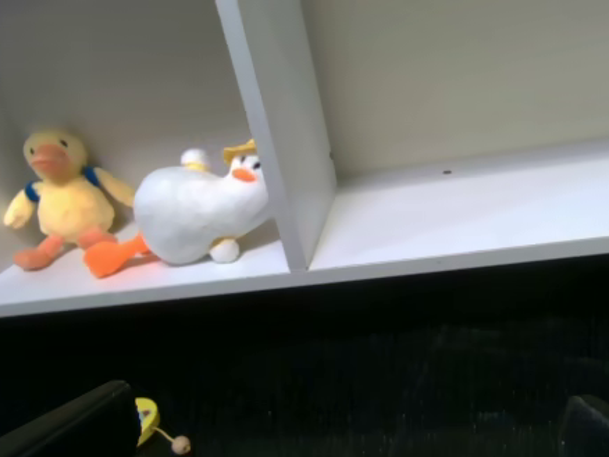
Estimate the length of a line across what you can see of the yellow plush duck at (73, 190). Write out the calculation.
Actual size: about 11.5 cm
Endpoints: (54, 260), (85, 149)
Size in the image = sqrt((85 - 54)^2 + (260 - 149)^2) = 115 px
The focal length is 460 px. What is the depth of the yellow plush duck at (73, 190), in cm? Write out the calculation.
Distance from the camera = focal length * actual size / size in the image = 460 * 11.5 / 115 = 46.0 cm
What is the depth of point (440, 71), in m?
0.443
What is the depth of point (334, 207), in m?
0.420
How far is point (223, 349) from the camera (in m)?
0.407
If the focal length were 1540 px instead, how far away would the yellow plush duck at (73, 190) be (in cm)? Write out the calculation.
Distance from the camera = focal length * actual size / size in the image = 1540 * 11.5 / 115 = 154.0 cm
